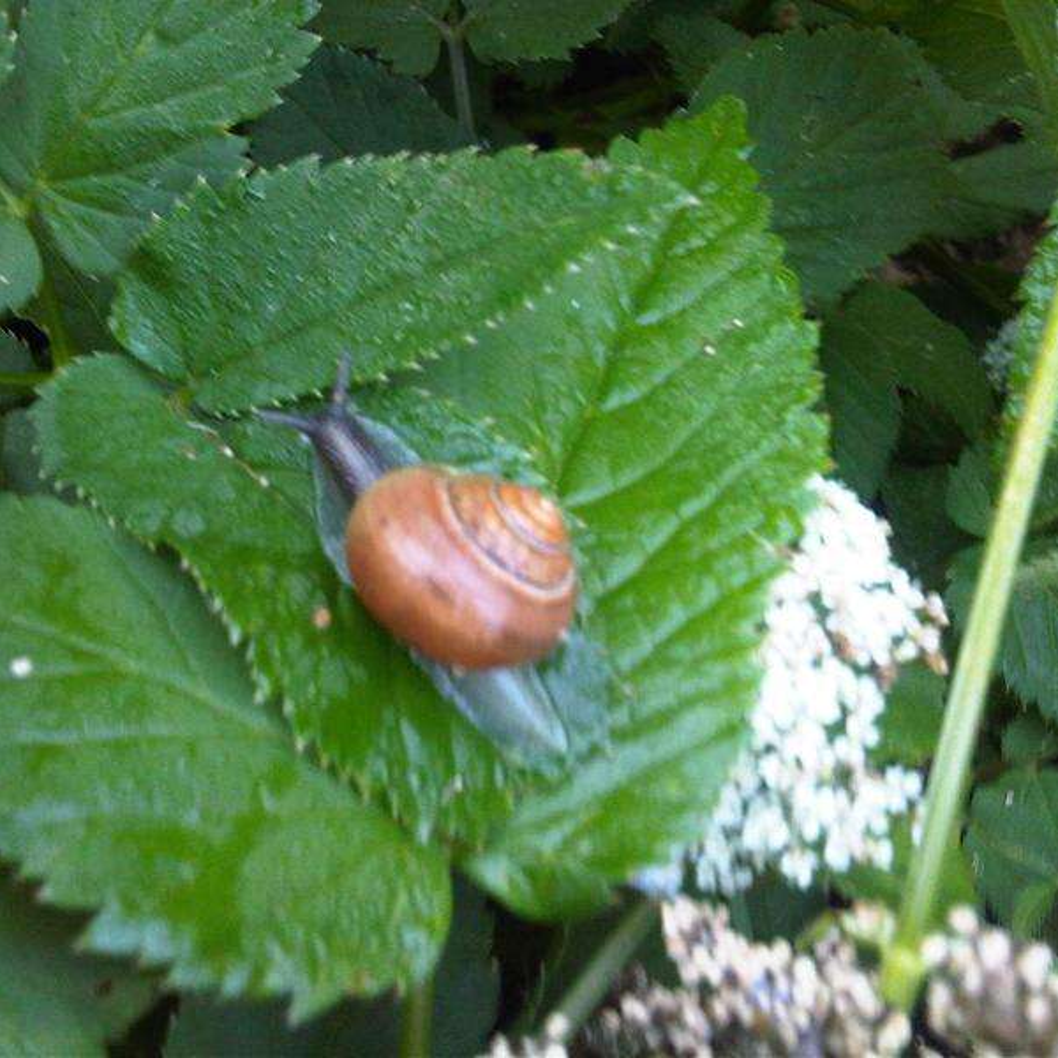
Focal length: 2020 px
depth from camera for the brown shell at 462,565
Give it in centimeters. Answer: ~17.8 centimeters.
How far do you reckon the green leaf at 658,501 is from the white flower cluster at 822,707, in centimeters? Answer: ~2.5 centimeters.
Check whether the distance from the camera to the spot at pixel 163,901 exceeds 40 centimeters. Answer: No.
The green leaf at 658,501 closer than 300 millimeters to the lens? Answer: Yes.
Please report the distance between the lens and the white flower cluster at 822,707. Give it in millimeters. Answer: ~190 millimeters.
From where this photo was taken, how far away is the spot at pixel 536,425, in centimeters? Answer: ~19.6 centimeters.
